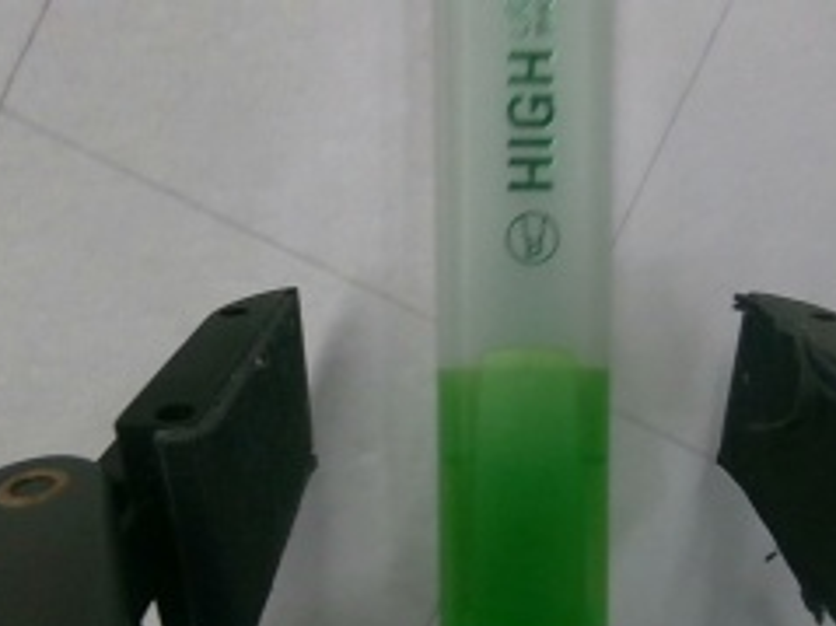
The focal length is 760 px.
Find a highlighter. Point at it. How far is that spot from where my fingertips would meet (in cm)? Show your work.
Where the fingertips would meet: at (502, 387), depth ≈ 10.8 cm
Highlighter: at (522, 351), depth ≈ 10.9 cm
Ahead = object depth - fingertip depth = 10.9 - 10.8 = 0.1 cm
Right of the fingertips ≈ 0.3 cm
Down from the fingertips ≈ -0.5 cm
Straight-line distance = √(ahead² + right² + down²) = √(0.1² + 0.3² + (-0.5)²) = 0.6 cm
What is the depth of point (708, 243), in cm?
11.7
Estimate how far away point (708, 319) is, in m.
0.117
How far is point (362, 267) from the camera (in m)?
0.116
